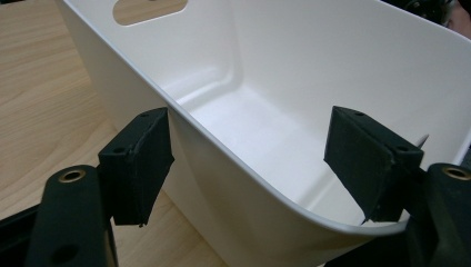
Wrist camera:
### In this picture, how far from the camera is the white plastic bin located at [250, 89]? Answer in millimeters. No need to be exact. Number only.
308

